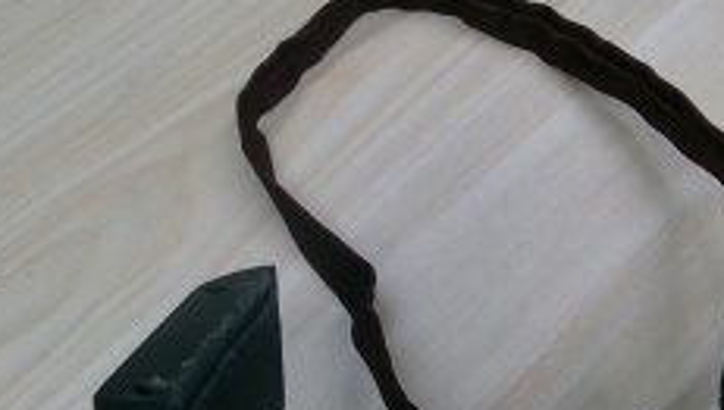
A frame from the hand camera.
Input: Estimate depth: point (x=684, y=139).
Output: Roughly 0.166 m.
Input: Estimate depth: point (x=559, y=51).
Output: Roughly 0.187 m.
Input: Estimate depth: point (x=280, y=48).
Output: Roughly 0.197 m.
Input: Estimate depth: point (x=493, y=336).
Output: Roughly 0.155 m.
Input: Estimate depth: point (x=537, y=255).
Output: Roughly 0.163 m.
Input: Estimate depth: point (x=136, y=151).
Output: Roughly 0.199 m.
